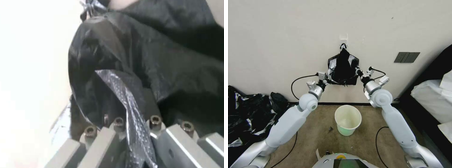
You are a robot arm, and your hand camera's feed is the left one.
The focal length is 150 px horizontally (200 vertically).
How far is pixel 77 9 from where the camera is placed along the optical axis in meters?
0.308

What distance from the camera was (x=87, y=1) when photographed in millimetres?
279

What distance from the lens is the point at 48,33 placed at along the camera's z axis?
35.1 cm

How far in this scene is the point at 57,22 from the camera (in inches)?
13.20

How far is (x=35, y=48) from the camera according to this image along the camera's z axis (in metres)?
0.368

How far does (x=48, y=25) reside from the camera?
13.57 inches

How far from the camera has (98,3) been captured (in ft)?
0.878
